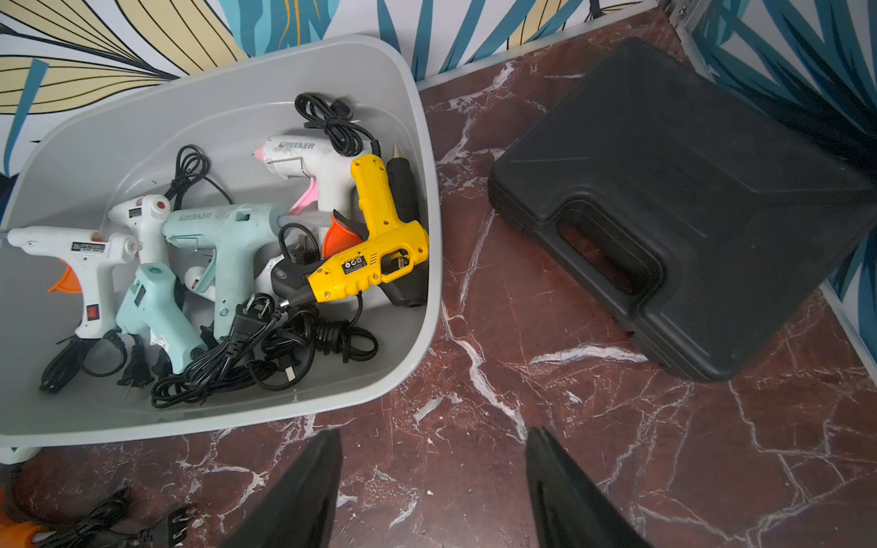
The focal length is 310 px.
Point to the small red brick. not in the image
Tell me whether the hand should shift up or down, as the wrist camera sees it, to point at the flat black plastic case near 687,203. up
